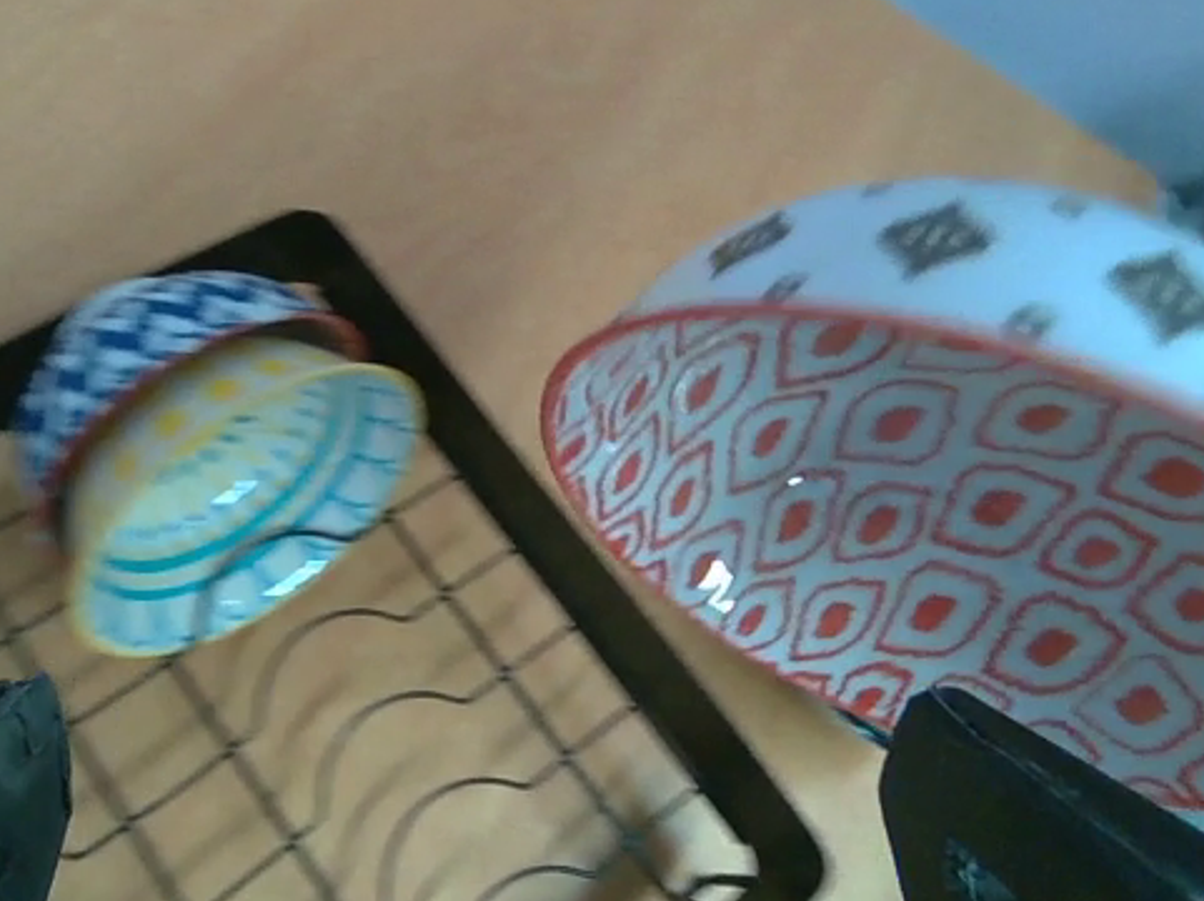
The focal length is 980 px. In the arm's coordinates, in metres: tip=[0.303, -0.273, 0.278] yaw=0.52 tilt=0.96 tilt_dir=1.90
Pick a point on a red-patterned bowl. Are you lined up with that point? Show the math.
Red-patterned bowl: at (1057, 589)
Where the gripper would land if lowered straight down: (272, 851)
Gap right in the image ≈ 0.117 m
Gap up in the image ≈ 0.035 m
Image right, in the arm's axes = (cos(yaw), sin(yaw)) = (cos(0.52), sin(0.52)) = (0.868, 0.497)
Image up, in the arm's axes = (-sin(yaw), cos(yaw)) = (-0.497, 0.868)
Move = gap right * image right + gap up * image up = 0.117 * (0.868, 0.497) + 0.035 * (-0.497, 0.868) = (0.084, 0.089) m
Target = tip + move = (0.303, -0.273) + (0.084, 0.089) = (0.387, -0.184) m
Distance to move = sqrt(0.084^2 + 0.089^2) = 0.122 m
Lined up (within 0.02 m)? 0.122 >= 0.02, so no
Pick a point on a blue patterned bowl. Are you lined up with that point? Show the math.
Blue patterned bowl: at (121, 339)
Where the gripper would land if lowered straight down: (272, 851)
Gap right in the image ≈ -0.062 m
Gap up in the image ≈ 0.124 m
Image right, in the arm's axes = (cos(yaw), sin(yaw)) = (cos(0.52), sin(0.52)) = (0.868, 0.497)
Image up, in the arm's axes = (-sin(yaw), cos(yaw)) = (-0.497, 0.868)
Move = gap right * image right + gap up * image up = -0.062 * (0.868, 0.497) + 0.124 * (-0.497, 0.868) = (-0.115, 0.077) m
Target = tip + move = (0.303, -0.273) + (-0.115, 0.077) = (0.188, -0.196) m
Distance to move = sqrt((-0.115)^2 + 0.077^2) = 0.138 m
Lined up (within 0.02 m)? 0.138 >= 0.02, so no
